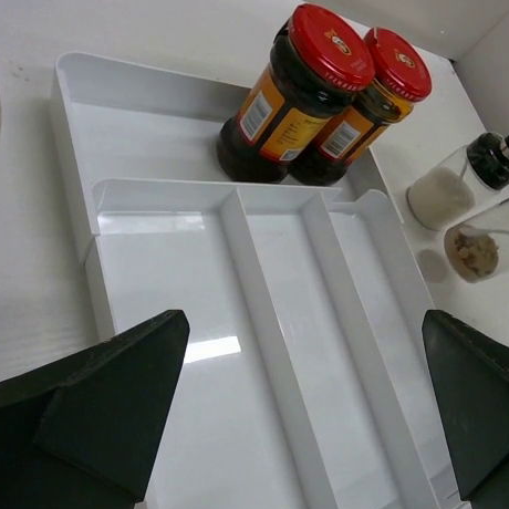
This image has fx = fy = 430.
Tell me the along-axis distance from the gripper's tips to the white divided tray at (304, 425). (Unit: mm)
17 mm.
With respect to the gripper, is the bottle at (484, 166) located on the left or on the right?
Right.
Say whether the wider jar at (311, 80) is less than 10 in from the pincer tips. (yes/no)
Yes.
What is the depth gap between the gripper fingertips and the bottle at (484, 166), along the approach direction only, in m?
0.274 m.
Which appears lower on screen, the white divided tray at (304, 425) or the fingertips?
The white divided tray at (304, 425).
